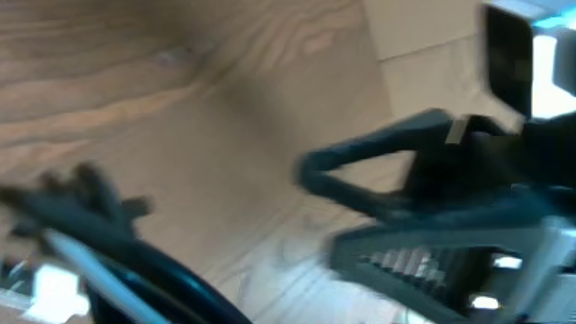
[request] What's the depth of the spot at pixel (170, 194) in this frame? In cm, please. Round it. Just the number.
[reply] 41
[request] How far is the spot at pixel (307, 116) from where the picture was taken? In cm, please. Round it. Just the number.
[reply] 63
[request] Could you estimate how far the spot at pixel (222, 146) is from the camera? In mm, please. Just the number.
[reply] 475
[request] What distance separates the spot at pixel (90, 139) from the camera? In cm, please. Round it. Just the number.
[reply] 35
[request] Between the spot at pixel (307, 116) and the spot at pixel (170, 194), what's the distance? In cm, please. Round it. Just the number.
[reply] 28
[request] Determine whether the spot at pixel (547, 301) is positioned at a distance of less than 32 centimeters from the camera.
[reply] yes
